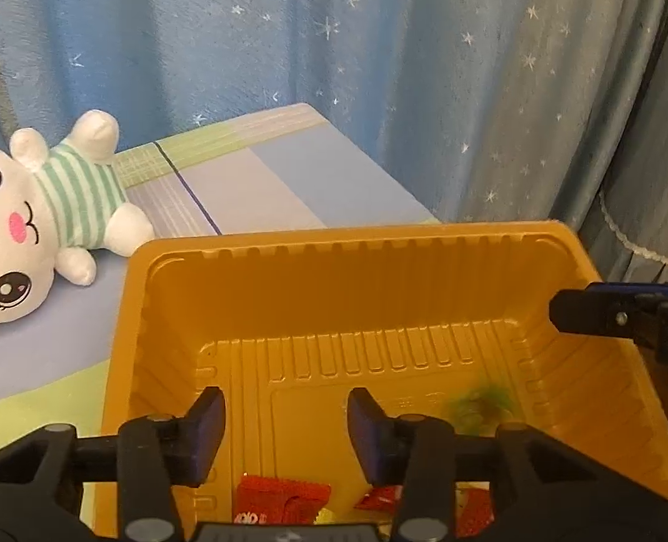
Okay, the orange tray at pixel (x=350, y=255) versus the surface at (x=651, y=177): which one's closer to the camera?
(A) the orange tray at pixel (x=350, y=255)
(B) the surface at (x=651, y=177)
A
Which has the larger depth value, the surface at (x=31, y=381) or the surface at (x=387, y=14)?
(A) the surface at (x=31, y=381)
(B) the surface at (x=387, y=14)
B
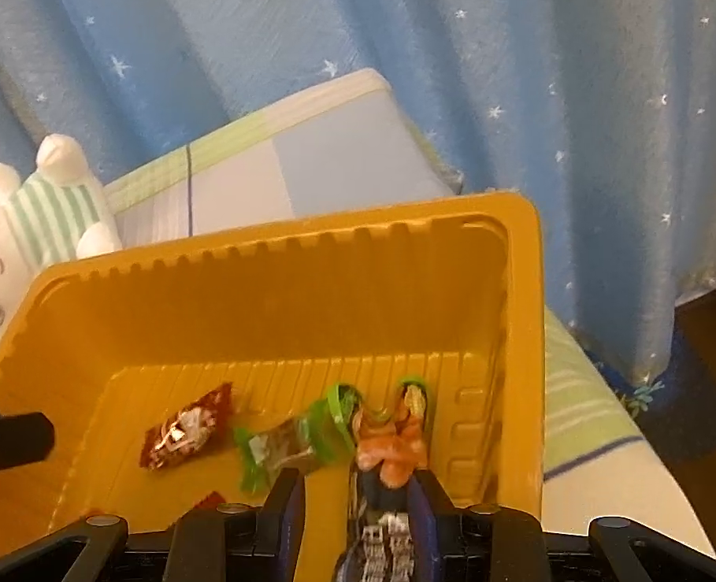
Okay, the surface at (x=223, y=63) versus the dark wrapper at pixel (x=385, y=574): which one's closer to the camera?
(A) the surface at (x=223, y=63)
(B) the dark wrapper at pixel (x=385, y=574)
B
Which has the larger depth value, the surface at (x=225, y=214) or the surface at (x=329, y=431)?
(A) the surface at (x=329, y=431)
(B) the surface at (x=225, y=214)
B
